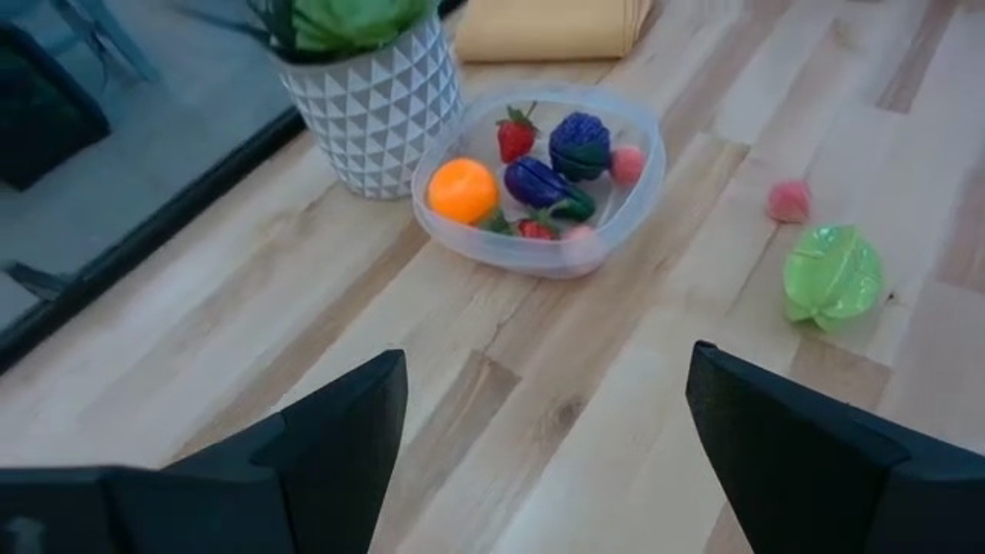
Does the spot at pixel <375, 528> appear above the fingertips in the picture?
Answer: no
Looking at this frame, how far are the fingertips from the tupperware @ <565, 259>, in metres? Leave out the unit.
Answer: 0.212
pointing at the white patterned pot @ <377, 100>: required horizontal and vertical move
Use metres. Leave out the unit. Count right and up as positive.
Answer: [-0.098, 0.056]
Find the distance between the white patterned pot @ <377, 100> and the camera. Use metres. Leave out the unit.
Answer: 0.360
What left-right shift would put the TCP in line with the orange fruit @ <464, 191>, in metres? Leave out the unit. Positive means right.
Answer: -0.035
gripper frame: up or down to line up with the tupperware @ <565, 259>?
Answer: down
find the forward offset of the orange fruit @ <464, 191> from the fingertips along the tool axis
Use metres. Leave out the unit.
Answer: 0.259
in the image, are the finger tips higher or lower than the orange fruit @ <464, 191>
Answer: lower
